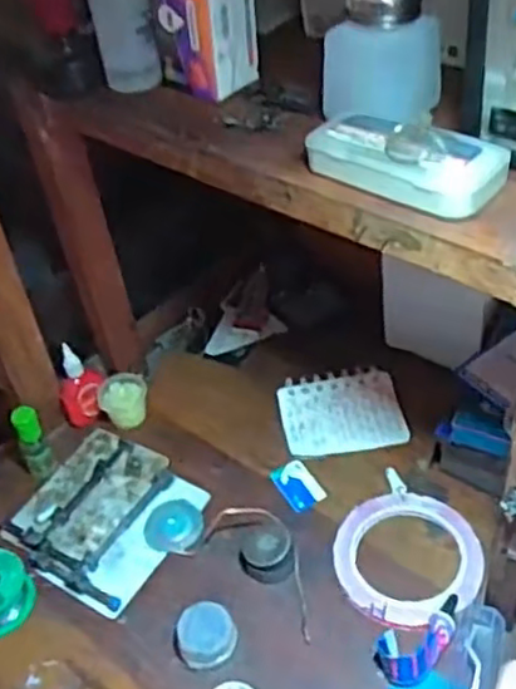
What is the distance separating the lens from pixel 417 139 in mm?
382

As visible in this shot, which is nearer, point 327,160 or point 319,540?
point 327,160

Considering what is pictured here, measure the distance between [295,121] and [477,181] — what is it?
125 mm

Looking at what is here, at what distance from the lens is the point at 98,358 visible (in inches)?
27.90

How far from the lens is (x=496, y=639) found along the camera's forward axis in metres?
0.533

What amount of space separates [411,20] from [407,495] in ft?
1.160

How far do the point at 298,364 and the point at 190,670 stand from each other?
291mm

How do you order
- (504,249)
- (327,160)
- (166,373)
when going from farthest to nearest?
1. (166,373)
2. (327,160)
3. (504,249)

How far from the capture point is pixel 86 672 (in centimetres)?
55.6

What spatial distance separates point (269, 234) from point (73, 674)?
1.507 ft

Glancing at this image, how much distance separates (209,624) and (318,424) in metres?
0.198

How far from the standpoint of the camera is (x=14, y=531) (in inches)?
24.78

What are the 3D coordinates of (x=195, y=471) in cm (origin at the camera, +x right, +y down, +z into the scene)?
(-5.1, 10.3, 66.6)

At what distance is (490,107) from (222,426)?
0.391m

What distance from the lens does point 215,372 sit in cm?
74.6

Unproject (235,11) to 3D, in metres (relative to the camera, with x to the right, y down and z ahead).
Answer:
(-0.014, -0.199, 0.468)

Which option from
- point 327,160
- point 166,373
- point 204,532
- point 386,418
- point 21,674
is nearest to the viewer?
point 327,160

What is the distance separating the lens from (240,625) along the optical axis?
56.0cm

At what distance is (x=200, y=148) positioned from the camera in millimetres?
465

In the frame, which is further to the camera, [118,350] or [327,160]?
[118,350]

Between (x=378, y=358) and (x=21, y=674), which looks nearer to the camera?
(x=21, y=674)

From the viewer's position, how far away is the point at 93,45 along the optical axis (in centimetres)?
50.5

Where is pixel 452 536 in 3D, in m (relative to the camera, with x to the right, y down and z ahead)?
(0.142, 0.140, 0.591)
